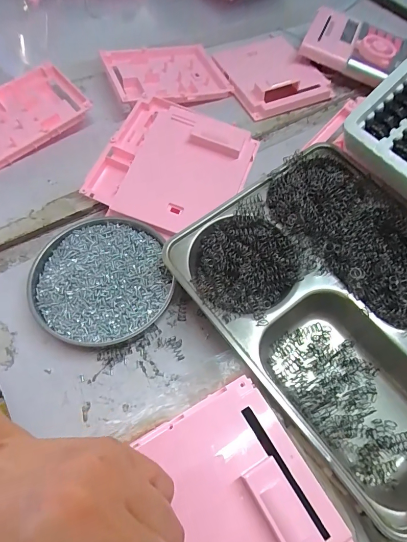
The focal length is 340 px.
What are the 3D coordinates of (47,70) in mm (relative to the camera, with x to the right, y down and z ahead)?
(-212, -272, 467)

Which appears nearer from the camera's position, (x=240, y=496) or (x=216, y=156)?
(x=240, y=496)

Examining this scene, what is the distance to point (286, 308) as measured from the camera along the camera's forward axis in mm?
294

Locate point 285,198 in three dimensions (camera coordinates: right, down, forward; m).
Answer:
(0.076, -0.067, 0.321)

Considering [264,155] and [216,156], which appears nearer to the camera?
[216,156]

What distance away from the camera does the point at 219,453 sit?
0.225 metres

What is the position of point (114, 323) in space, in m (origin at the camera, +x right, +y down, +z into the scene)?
(-0.083, 0.049, 0.317)

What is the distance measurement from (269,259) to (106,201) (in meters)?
0.192

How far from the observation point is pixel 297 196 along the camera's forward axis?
31.7cm

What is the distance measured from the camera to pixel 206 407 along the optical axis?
238mm

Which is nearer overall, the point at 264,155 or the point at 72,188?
the point at 72,188

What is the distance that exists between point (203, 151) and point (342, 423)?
31.0 cm

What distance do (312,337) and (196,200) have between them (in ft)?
0.702

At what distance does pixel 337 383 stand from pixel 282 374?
4.7 cm

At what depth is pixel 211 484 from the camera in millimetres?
216

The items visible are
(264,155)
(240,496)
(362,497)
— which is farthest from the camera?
(264,155)

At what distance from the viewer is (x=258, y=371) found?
27.0cm

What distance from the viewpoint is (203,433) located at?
23.1 cm

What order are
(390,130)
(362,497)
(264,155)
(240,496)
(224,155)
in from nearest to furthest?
(240,496) < (362,497) < (390,130) < (224,155) < (264,155)

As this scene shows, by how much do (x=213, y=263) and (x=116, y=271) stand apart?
3.93 inches

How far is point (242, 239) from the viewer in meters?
0.317

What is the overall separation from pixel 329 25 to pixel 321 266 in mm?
420

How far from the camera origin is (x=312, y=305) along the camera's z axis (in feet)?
1.039
